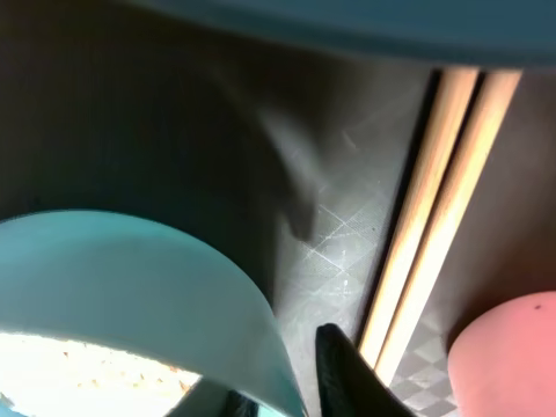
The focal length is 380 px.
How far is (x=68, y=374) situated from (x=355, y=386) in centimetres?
9.6

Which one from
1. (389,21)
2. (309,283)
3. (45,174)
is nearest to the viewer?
(389,21)

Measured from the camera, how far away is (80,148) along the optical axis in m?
0.09

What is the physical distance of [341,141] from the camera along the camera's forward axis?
0.293ft

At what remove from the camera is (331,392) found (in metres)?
0.07

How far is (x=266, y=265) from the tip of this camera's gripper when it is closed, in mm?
23

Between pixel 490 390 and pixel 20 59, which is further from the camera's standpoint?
pixel 490 390

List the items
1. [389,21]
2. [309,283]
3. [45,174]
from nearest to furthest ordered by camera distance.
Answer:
[389,21]
[45,174]
[309,283]

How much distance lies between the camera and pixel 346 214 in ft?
0.33

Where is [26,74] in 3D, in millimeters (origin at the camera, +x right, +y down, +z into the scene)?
(-52, -28, 79)

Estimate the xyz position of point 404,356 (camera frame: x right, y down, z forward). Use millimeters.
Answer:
(47, 55, 138)

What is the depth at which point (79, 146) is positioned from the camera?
0.09 meters

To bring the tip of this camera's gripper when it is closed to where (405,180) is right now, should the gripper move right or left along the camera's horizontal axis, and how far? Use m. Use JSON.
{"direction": "right", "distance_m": 0.032}

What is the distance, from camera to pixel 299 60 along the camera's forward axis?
3.10 inches

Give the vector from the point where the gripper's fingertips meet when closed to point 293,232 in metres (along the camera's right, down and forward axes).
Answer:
(0.004, -0.027, 0.009)

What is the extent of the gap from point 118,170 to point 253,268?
4.5 cm

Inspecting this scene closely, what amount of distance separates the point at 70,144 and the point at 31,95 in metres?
0.01

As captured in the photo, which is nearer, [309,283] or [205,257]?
[205,257]

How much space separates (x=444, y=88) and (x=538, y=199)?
0.154 feet

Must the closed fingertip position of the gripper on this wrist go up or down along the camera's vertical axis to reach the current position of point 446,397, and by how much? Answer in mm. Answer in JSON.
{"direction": "down", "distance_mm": 46}

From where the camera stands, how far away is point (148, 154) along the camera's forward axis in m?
0.09

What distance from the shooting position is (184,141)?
0.09m

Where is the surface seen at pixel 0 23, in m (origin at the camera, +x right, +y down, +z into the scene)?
(-0.054, -0.036, 0.073)

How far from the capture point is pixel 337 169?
0.09m

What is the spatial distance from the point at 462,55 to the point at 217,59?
0.05 meters

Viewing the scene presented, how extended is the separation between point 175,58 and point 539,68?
0.248ft

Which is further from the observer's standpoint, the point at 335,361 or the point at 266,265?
the point at 266,265
